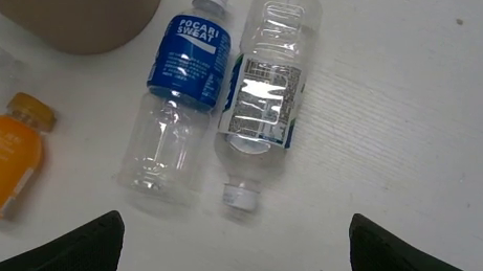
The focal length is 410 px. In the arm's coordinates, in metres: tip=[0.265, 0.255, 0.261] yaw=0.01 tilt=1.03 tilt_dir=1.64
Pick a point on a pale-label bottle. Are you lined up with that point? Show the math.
Pale-label bottle: pixel (262, 98)
Going straight down, the gripper lands at: (270, 232)
Error right in the picture ~ -0.004 m
Error up in the picture ~ 0.110 m
Picture right, in the arm's axes = (cos(yaw), sin(yaw)) = (cos(0.01), sin(0.01)) = (1.000, 0.010)
Picture up, in the arm's axes = (-sin(yaw), cos(yaw)) = (-0.010, 1.000)
Move = error right * picture right + error up * picture up = -0.004 * (1.000, 0.010) + 0.110 * (-0.010, 1.000) = (-0.005, 0.110) m
Goal = tip + move = (0.265, 0.255) + (-0.005, 0.110) = (0.260, 0.365) m
Length of the move = sqrt((-0.005)**2 + 0.110**2) = 0.110 m
Lined up (within 0.02 m)? 0.110 >= 0.02, so no
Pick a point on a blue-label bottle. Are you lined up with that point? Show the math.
Blue-label bottle: pixel (187, 62)
Going straight down, the gripper lands at: (270, 232)
Error right in the picture ~ -0.070 m
Error up in the picture ~ 0.145 m
Picture right, in the arm's axes = (cos(yaw), sin(yaw)) = (cos(0.01), sin(0.01)) = (1.000, 0.010)
Picture up, in the arm's axes = (-sin(yaw), cos(yaw)) = (-0.010, 1.000)
Move = error right * picture right + error up * picture up = -0.070 * (1.000, 0.010) + 0.145 * (-0.010, 1.000) = (-0.071, 0.144) m
Goal = tip + move = (0.265, 0.255) + (-0.071, 0.144) = (0.194, 0.399) m
Length of the move = sqrt((-0.071)**2 + 0.144**2) = 0.161 m
Lined up (within 0.02 m)? 0.161 >= 0.02, so no
